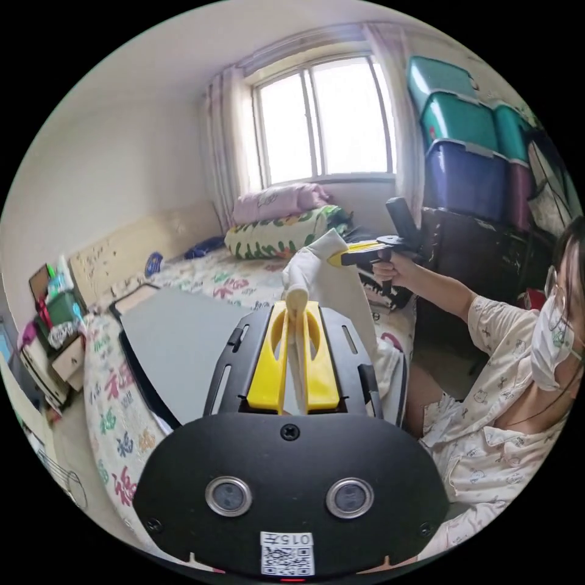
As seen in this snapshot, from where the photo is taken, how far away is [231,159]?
163.9 cm

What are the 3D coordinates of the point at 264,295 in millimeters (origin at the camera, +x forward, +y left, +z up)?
(924, 170, 17)

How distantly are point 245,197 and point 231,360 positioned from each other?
184.4cm

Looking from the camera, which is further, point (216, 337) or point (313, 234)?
point (313, 234)

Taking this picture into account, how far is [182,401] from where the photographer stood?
16.18 inches

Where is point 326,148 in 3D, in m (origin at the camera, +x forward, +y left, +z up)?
(1.480, -0.360, 1.712)

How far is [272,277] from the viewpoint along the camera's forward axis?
112.1 cm

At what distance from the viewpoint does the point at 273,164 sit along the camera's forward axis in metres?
1.900

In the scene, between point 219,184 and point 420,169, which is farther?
point 219,184

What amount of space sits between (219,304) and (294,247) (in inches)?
26.52

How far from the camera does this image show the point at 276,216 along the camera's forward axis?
1.355m

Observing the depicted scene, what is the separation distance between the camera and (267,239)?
1.338m

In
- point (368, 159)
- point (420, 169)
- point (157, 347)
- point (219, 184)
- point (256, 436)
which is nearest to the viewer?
point (256, 436)

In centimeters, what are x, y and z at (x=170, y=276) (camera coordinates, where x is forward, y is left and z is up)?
(148.7, 129.4, 23.4)

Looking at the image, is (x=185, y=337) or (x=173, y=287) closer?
(x=185, y=337)

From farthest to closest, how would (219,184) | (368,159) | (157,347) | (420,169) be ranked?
(219,184) > (368,159) > (420,169) > (157,347)

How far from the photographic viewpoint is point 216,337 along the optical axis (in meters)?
0.665

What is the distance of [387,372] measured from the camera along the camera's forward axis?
0.437m

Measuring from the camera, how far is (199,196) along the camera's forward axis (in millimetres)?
2209

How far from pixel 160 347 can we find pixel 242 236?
1196 mm

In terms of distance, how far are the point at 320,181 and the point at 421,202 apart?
3.640 ft

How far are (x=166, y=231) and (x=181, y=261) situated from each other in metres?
0.534

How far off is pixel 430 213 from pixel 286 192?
3.468 feet
